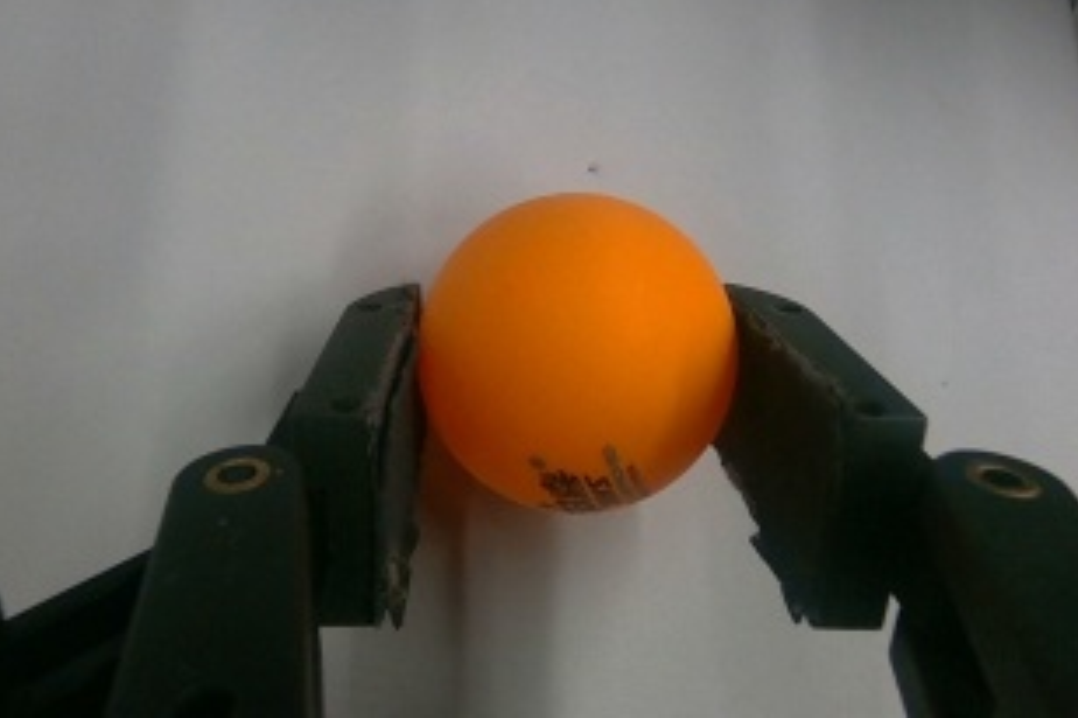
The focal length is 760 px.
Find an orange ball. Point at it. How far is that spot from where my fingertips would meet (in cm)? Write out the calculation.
Where the fingertips would meet: pixel (568, 348), depth ≈ 11.4 cm
Orange ball: pixel (579, 327), depth ≈ 7.1 cm
Ahead = object depth − fingertip depth = 7.1 − 11.4 = -4.3 cm
Right of the fingertips ≈ -0.3 cm
Down from the fingertips ≈ -0.5 cm
Total distance = √(ahead² + right² + down²) = √((-4.3)² + (-0.3)² + (-0.5)²) = 4.3 cm
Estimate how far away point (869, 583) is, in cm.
7.1
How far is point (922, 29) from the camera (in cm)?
16.4
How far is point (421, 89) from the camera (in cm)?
12.9
